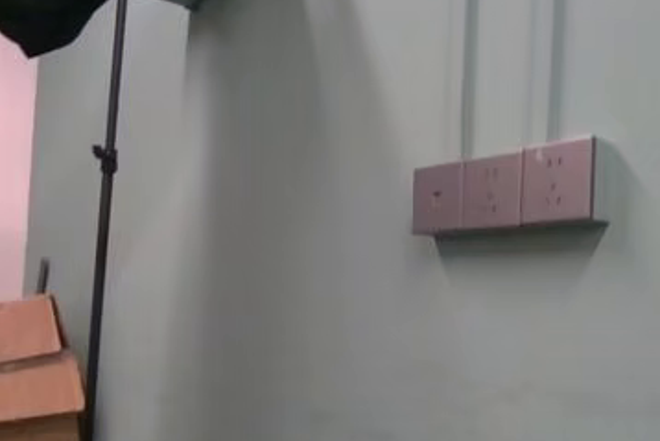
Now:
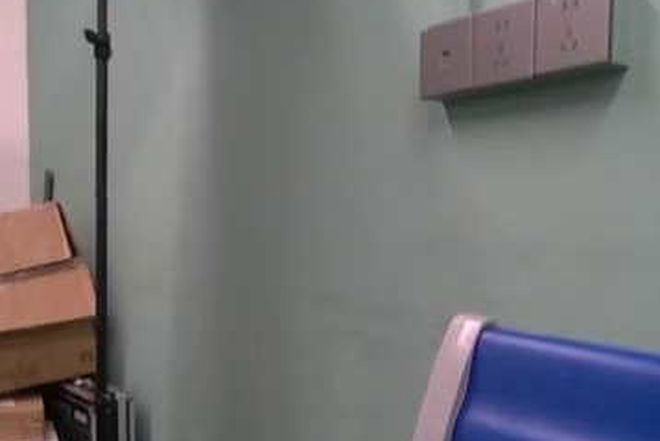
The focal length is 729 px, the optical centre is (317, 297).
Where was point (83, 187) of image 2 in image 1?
[79, 283]
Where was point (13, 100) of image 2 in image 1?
[15, 189]
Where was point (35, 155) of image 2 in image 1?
[32, 244]
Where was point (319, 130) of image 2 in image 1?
[314, 250]
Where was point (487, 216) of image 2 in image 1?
[474, 351]
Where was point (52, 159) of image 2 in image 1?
[49, 249]
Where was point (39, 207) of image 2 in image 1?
[33, 299]
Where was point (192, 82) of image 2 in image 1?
[192, 191]
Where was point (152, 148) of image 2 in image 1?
[149, 250]
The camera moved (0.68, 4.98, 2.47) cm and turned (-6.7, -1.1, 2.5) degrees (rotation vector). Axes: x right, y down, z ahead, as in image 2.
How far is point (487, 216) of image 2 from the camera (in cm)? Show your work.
Match in image 1: (474, 351)
Lens distortion: small
Corrected for the turn = (474, 351) rotated by (6.7, 1.1, -2.5) degrees = (489, 258)
Shift in y = 258 − 216 = 42 px
Pixels from centre = 258 − 297 = -39 px
Depth = (focal length × move down − pixels from centre × move ahead) / shift = (729 × 4.98 − (-39) × 2.47) / 42 = (3630.42 − (-96.33)) / 42 = 3726.75 / 42 = 88.7 cm
